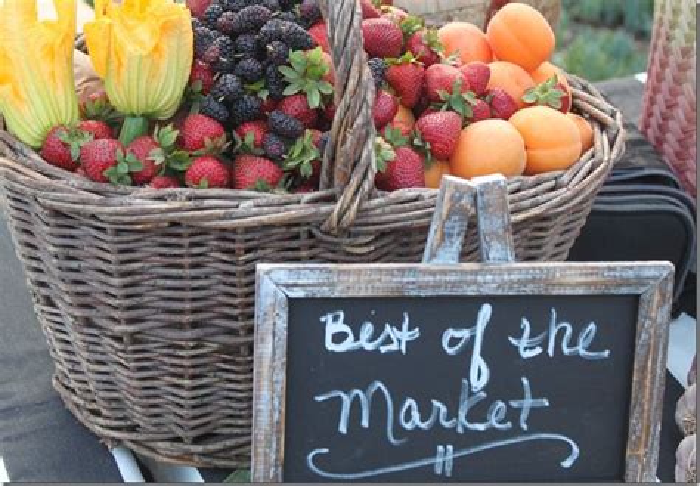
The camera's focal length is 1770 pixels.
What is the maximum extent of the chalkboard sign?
around 236 mm

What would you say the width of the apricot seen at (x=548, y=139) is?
around 49 mm

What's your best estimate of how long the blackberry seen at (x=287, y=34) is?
around 36 mm

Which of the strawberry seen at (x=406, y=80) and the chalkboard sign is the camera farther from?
the strawberry

